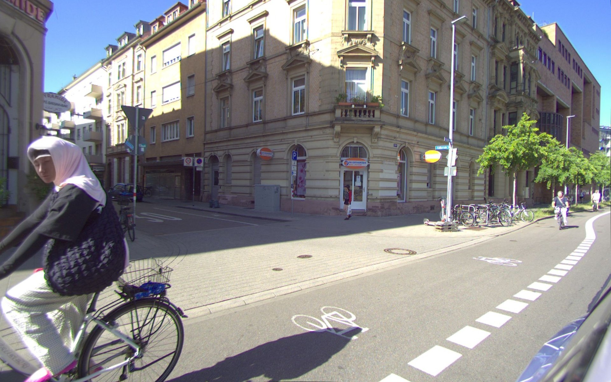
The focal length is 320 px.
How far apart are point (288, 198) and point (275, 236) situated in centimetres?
831

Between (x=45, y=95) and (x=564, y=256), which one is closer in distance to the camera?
(x=564, y=256)

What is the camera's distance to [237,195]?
69.5ft

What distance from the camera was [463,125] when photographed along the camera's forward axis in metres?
22.1

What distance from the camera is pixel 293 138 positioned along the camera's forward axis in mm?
17894

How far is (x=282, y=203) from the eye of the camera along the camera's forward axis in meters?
18.3

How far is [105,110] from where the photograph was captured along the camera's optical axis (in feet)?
125

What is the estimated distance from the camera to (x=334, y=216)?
49.9 feet

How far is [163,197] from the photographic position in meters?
28.3

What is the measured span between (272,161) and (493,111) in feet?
60.7

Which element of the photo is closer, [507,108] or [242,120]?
[242,120]

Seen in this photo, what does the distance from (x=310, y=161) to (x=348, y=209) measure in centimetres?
381

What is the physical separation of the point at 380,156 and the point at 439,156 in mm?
4058

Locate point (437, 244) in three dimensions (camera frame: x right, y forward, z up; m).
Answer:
(3.73, 8.68, -1.51)

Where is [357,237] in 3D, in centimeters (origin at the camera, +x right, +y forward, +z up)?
(174, 978, -150)

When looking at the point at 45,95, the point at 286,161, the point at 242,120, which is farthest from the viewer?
the point at 242,120

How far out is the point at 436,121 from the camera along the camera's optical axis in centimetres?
1999

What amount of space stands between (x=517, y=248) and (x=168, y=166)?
86.1 feet

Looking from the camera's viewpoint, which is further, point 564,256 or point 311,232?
point 311,232

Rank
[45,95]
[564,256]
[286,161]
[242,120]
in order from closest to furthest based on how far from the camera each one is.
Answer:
[564,256], [45,95], [286,161], [242,120]

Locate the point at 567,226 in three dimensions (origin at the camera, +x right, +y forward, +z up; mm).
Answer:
(12236, 14523, -1720)

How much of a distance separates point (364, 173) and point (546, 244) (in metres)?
8.59

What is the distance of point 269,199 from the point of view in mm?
18264
